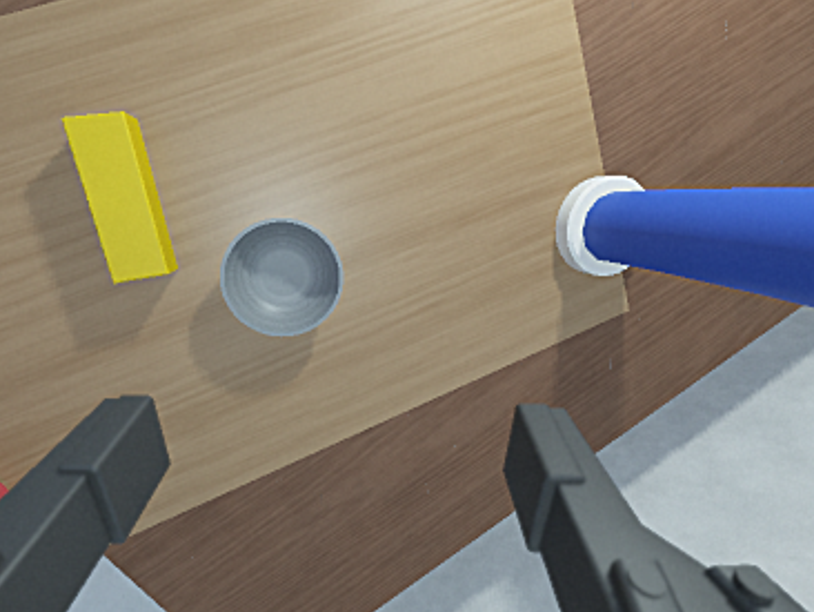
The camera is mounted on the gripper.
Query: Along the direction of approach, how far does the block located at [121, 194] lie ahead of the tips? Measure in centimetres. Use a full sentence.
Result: Moving straight along its axis, the tool tip reaches the level of the block located at [121, 194] after 20.5 centimetres.
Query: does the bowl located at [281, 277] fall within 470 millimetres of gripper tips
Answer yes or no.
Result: Yes.
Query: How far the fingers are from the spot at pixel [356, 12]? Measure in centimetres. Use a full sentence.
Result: From the end effector fingertips to the spot at pixel [356, 12] it is 32.7 centimetres.
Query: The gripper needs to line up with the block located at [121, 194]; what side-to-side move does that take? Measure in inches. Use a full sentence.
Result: The lateral move that lines the hand up with the block located at [121, 194] is 6.4 inches left.
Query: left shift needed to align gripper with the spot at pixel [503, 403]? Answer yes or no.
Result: No.
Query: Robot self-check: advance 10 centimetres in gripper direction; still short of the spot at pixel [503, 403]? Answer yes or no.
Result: Yes.
